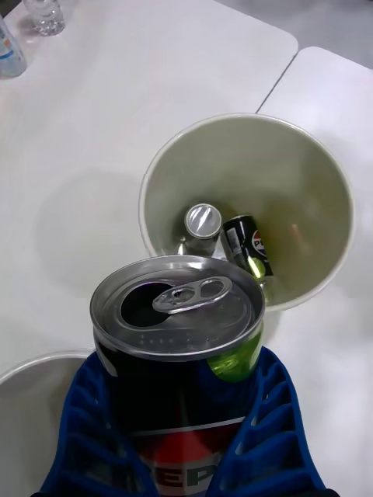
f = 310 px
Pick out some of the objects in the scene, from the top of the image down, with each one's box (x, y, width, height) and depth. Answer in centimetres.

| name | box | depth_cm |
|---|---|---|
| clear plastic bottle | [23, 0, 42, 36] | 63.3 |
| white round bin | [139, 114, 215, 197] | 38.0 |
| silver can | [184, 203, 38, 53] | 43.8 |
| white round bin | [0, 352, 88, 145] | 29.8 |

